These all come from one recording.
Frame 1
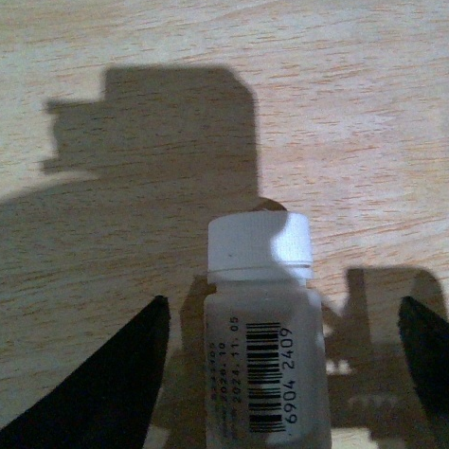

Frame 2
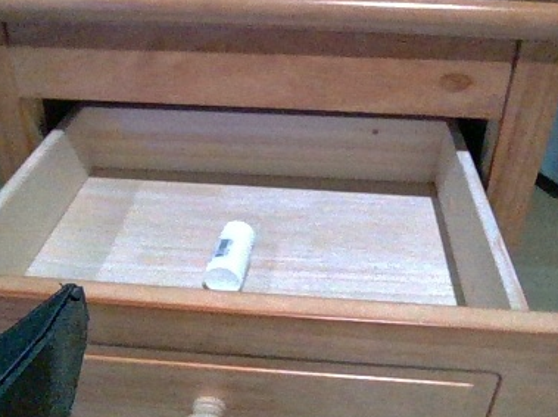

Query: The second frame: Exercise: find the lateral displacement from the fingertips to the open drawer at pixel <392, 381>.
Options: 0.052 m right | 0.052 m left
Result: 0.052 m right
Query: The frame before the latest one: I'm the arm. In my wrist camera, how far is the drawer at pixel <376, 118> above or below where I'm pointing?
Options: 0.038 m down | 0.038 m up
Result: 0.038 m up
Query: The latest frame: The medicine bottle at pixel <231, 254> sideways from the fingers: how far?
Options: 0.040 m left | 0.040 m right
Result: 0.040 m left
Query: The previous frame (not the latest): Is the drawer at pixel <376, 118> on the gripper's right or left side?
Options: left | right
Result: right
